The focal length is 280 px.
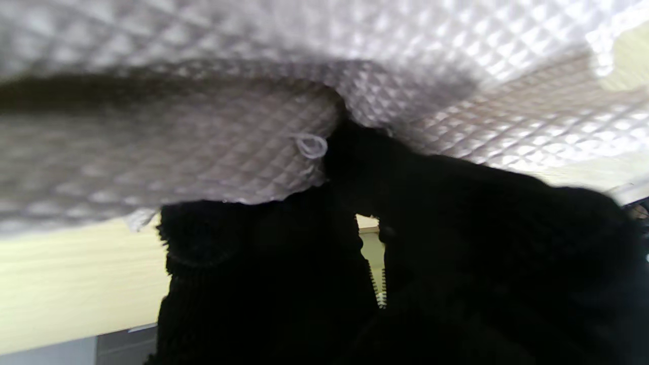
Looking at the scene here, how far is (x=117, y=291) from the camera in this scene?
219 mm

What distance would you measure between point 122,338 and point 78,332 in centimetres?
13.0

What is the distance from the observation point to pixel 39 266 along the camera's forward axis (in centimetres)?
14.3

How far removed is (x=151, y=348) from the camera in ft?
1.52

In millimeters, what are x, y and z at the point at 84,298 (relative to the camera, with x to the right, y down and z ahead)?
(-192, 93, 216)

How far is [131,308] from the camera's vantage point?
0.953 feet

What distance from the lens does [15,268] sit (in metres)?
0.14

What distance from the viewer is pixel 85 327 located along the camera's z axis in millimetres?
325

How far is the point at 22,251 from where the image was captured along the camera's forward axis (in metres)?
0.12

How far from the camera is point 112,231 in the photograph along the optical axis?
127mm

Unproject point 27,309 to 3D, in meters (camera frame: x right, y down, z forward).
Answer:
(-0.229, 0.099, 0.207)

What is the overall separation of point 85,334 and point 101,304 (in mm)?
200

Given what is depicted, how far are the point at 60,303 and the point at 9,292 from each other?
0.188ft

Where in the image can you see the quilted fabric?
[178,152]
